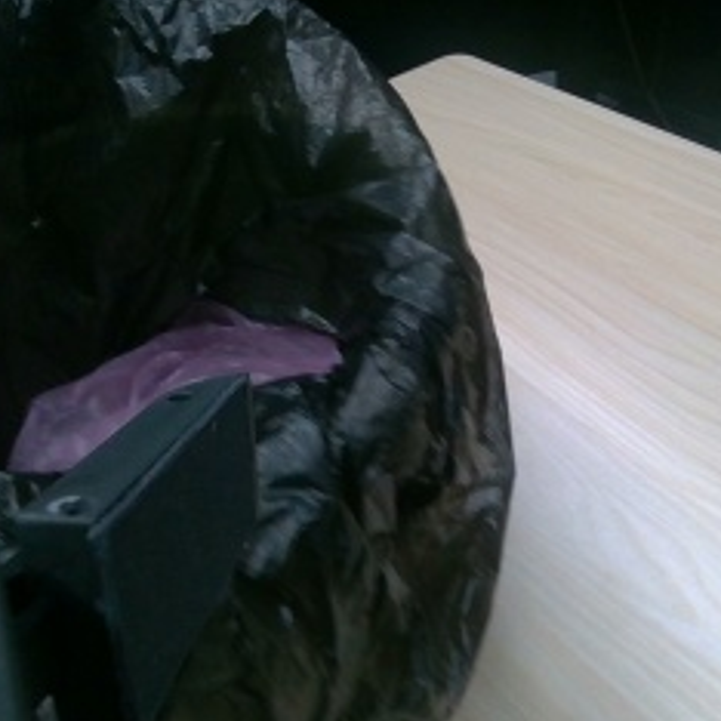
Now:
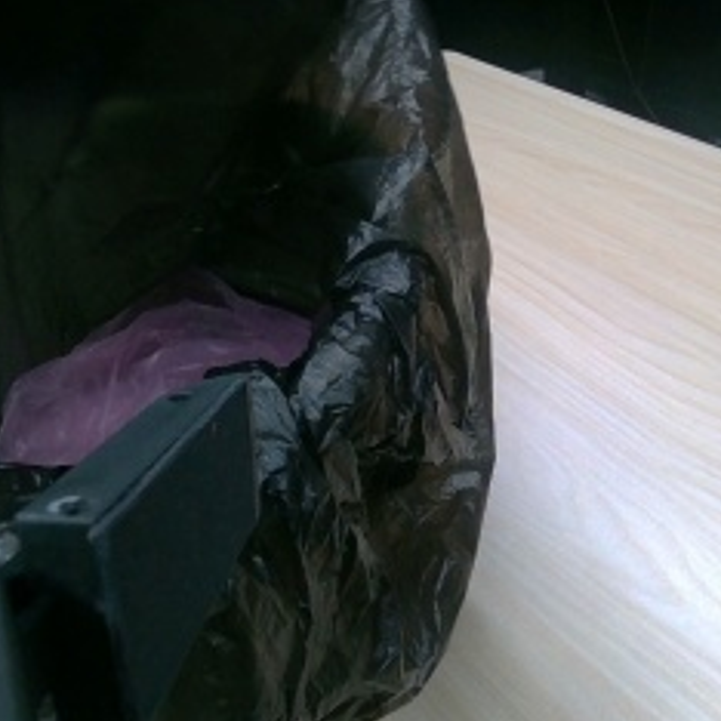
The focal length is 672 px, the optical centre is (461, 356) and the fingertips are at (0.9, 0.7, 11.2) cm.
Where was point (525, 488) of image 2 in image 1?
[541, 501]
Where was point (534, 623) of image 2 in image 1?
[550, 639]
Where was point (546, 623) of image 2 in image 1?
[562, 639]
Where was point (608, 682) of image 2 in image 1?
[624, 700]
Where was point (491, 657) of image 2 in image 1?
[510, 675]
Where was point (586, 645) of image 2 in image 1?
[602, 662]
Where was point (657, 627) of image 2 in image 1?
[673, 645]
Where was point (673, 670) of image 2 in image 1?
[687, 688]
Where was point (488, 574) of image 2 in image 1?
[507, 590]
